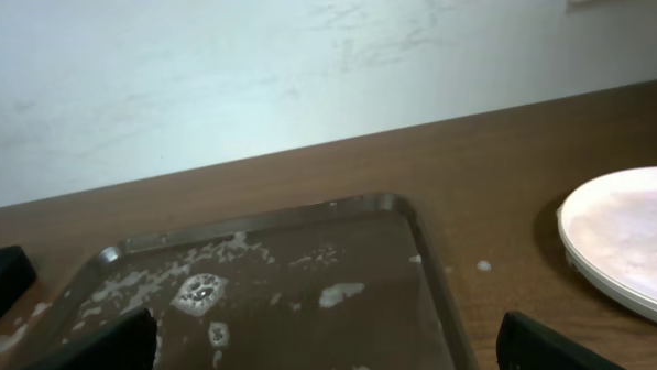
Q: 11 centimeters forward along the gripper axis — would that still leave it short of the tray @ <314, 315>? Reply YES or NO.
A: YES
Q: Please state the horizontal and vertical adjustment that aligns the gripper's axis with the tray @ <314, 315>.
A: 1.0 centimeters left; 15.6 centimeters down
